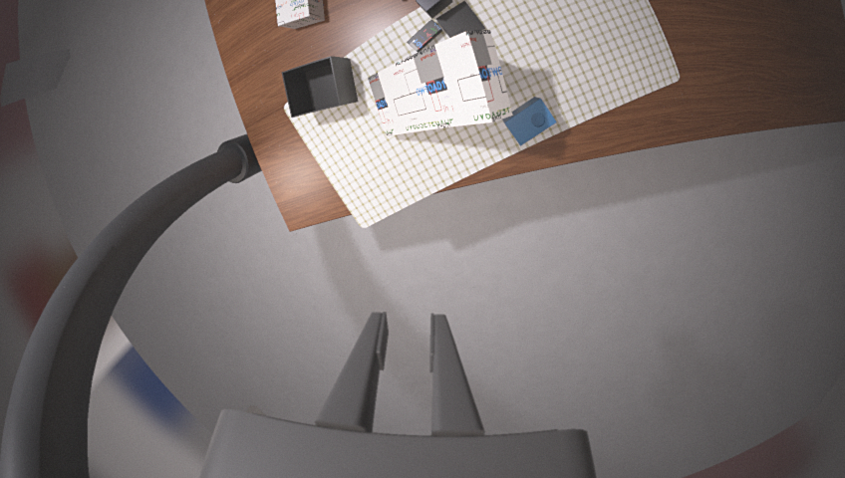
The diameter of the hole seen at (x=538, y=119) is 0.020 m.
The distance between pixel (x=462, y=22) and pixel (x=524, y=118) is 0.170 m.
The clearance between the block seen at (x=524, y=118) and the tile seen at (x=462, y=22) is 0.126 m.
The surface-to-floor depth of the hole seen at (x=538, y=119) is 0.006 m.
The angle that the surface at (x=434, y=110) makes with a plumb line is 47 deg.
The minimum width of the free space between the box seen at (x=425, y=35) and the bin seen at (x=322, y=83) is 0.098 m.
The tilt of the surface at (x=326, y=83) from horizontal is 0 deg.
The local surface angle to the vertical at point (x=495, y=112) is 43 deg.
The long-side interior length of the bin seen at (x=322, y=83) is 0.081 m.
